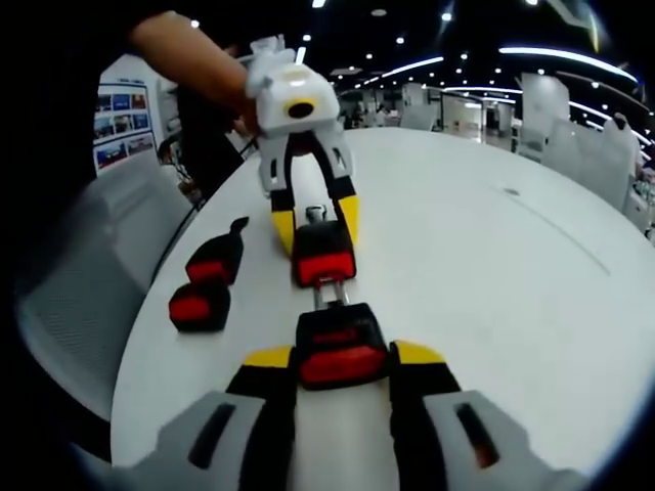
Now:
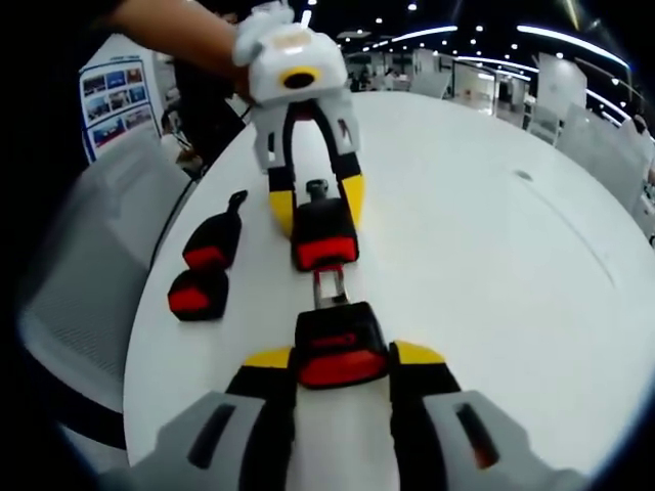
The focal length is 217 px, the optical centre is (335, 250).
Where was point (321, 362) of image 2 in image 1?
[323, 358]
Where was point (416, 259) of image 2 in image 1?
[411, 270]
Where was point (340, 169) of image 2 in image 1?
[336, 191]
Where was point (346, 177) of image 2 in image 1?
[342, 197]
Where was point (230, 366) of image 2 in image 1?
[229, 369]
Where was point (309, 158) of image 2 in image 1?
[306, 188]
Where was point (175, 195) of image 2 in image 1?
[175, 224]
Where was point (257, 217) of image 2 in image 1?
[258, 240]
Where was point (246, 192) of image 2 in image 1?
[247, 218]
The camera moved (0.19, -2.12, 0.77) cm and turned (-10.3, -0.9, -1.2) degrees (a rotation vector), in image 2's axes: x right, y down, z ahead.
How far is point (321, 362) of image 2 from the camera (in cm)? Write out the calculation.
Match in image 1: (323, 358)
Lens distortion: too large to triangulate
Depth by eye ≈ 9.8 cm
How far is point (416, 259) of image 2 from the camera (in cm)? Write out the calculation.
Match in image 1: (411, 270)
Lens distortion: small
With the camera's turn undone = (411, 270) rotated by (10.3, 0.9, 1.2) degrees = (415, 233)
Parallax in y = 233 − 259 = -26 px
Pixels from centre = 233 − 250 = -17 px
Depth = (focal length × move down − pixels from centre × move ahead) / parallax = (217 × (-2.12) − (-17) × 0.77) / (-26) = (-460.04 − (-13.09)) / (-26) = -446.95 / (-26) = 17.2 cm
